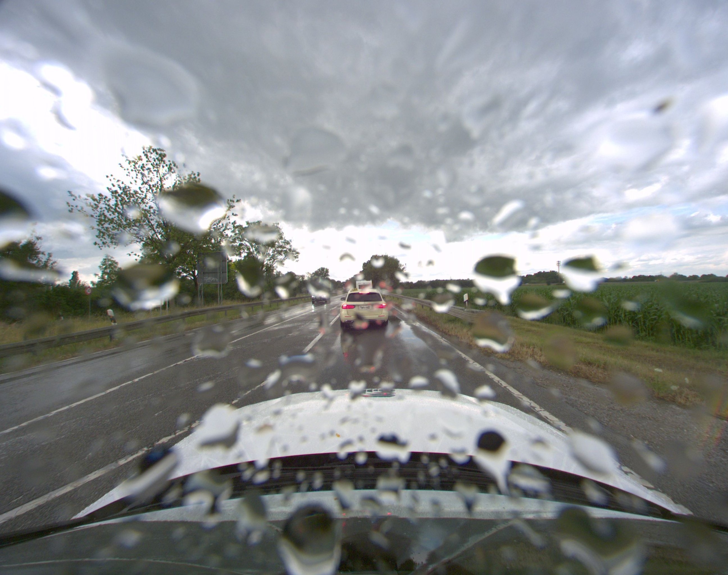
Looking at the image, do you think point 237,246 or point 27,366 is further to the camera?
point 237,246

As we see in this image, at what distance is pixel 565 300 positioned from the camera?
1525 centimetres

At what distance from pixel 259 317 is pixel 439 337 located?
37.4 feet

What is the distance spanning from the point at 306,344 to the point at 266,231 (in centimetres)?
3026

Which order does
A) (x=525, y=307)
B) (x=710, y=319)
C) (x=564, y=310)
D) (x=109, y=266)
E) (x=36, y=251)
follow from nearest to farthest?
(x=710, y=319)
(x=564, y=310)
(x=525, y=307)
(x=36, y=251)
(x=109, y=266)

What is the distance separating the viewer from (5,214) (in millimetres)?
24577

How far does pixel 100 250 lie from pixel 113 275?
13.7m

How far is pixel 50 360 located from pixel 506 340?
1136cm

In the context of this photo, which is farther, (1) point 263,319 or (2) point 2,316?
(2) point 2,316

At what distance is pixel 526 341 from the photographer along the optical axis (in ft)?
20.6

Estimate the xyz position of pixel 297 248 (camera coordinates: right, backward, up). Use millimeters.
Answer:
(-9813, -37348, 5090)

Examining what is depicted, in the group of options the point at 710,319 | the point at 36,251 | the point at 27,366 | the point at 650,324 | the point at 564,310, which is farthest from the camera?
the point at 36,251

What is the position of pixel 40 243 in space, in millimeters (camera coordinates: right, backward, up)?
(-31306, -25910, 3942)

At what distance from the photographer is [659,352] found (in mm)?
7507

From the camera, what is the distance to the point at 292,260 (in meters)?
40.0

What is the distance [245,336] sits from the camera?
355 inches

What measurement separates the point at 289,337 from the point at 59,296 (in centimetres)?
3352

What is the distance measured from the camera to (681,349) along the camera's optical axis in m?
7.85

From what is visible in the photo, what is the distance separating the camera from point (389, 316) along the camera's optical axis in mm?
9624

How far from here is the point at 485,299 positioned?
24.0 metres

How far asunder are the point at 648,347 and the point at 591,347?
5.59ft

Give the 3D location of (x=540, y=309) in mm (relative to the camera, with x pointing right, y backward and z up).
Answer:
(10313, -16393, -1395)
